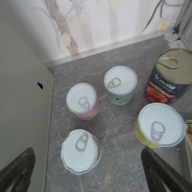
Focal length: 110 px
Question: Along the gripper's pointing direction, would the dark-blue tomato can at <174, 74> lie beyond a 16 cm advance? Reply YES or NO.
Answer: NO

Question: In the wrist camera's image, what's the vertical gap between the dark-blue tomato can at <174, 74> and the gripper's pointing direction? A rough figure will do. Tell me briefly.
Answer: Looks like 3 cm up.

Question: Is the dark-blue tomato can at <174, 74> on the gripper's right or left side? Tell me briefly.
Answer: Going by the photo, right.

